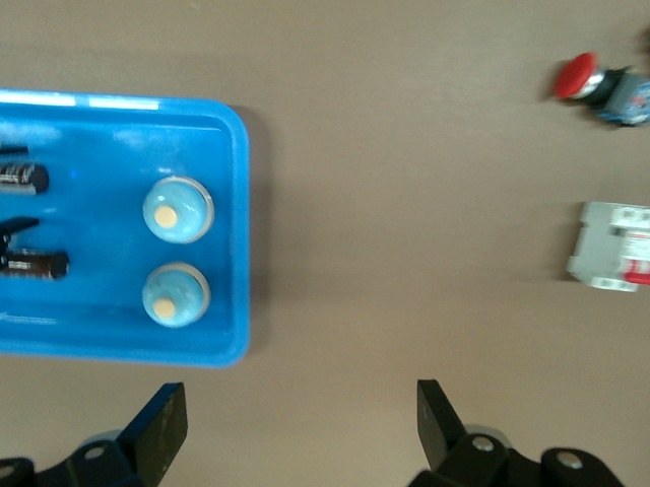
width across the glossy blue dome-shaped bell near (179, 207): 6.2 centimetres
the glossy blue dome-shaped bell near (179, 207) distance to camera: 35.1 centimetres
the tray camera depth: 37.5 centimetres
